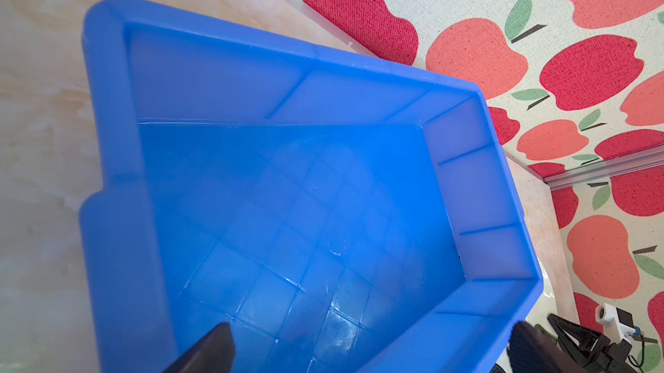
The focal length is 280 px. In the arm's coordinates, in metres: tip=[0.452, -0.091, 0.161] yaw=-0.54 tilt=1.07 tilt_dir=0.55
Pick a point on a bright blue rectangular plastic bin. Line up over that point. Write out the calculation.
Bright blue rectangular plastic bin: pixel (218, 86)
Spot straight below the gripper: (232, 325)
Gap right in the image ≈ -0.049 m
Gap up in the image ≈ 0.128 m
Image right, in the arm's axes = (cos(yaw), sin(yaw)) = (cos(-0.54), sin(-0.54)) = (0.858, -0.514)
Image up, in the arm's axes = (-sin(yaw), cos(yaw)) = (0.514, 0.858)
Move = gap right * image right + gap up * image up = -0.049 * (0.858, -0.514) + 0.128 * (0.514, 0.858) = (0.024, 0.135) m
New position = tip + move = (0.452, -0.091) + (0.024, 0.135) = (0.476, 0.044) m
Distance to move = sqrt(0.024^2 + 0.135^2) = 0.137 m
Lined up already (within 0.02 m)? 0.137 >= 0.02, so no
